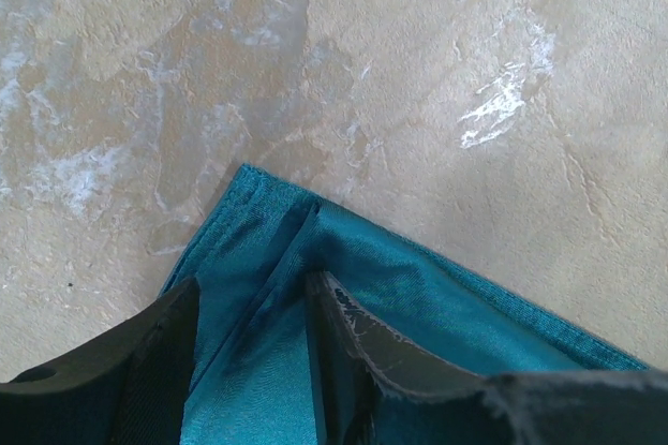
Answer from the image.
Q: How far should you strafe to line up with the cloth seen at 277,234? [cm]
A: 0.6 to the right
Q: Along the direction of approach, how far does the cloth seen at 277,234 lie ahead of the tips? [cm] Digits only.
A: 1.2
